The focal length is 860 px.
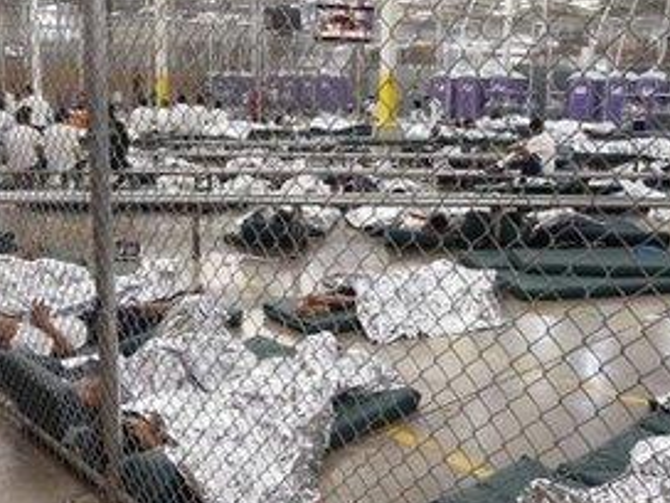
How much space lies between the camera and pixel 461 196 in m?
4.12

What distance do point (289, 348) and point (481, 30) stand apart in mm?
2315

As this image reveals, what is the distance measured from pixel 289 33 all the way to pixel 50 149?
10.9 ft

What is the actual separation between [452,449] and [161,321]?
198cm

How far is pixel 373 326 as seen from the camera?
562 cm

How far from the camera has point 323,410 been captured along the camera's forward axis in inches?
147

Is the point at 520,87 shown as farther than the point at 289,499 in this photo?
Yes

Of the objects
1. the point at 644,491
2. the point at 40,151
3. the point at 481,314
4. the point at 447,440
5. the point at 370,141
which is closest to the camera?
the point at 644,491

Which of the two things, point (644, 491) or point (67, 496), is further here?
point (67, 496)

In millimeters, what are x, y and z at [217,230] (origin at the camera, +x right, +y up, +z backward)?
(-1310, 231, -9976)

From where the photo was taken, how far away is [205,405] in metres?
3.63

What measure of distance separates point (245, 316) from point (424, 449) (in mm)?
2384

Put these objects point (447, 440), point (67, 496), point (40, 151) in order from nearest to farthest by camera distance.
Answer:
point (67, 496) < point (447, 440) < point (40, 151)

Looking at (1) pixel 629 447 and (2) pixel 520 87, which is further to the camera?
(2) pixel 520 87

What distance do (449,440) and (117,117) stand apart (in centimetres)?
616

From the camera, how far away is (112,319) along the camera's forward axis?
3068 millimetres

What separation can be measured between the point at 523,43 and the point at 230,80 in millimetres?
9247

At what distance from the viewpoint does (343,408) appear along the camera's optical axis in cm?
413

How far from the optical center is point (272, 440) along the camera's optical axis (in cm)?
341

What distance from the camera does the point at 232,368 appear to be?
4137 mm

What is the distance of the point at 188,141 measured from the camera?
32.2 ft

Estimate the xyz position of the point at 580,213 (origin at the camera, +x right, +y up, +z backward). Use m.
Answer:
(2.32, 0.36, -8.02)

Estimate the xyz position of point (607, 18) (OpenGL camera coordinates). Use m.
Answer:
(0.54, 0.46, -1.69)
